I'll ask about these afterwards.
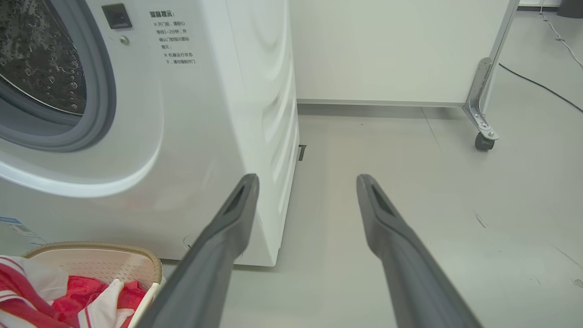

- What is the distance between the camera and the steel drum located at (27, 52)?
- 46.5 cm
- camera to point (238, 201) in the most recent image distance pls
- 9.5 cm
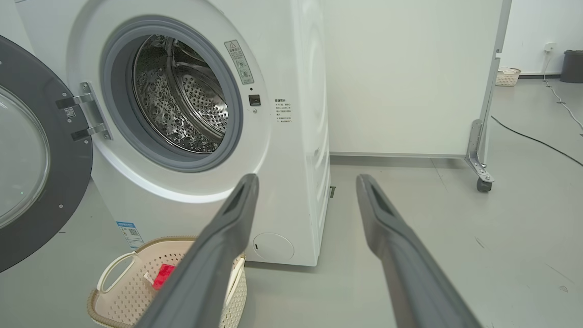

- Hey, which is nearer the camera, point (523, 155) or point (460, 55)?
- point (460, 55)
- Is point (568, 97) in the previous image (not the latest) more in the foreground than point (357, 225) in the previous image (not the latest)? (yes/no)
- no
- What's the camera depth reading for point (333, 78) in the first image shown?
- 83.9 cm
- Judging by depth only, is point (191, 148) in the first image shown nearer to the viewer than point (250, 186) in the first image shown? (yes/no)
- no
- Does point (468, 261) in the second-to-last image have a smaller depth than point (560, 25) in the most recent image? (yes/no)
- yes
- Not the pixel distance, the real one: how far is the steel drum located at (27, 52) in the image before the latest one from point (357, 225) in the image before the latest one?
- 75.3 cm
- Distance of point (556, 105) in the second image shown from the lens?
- 173.3 cm
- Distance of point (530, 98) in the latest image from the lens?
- 196.5 cm
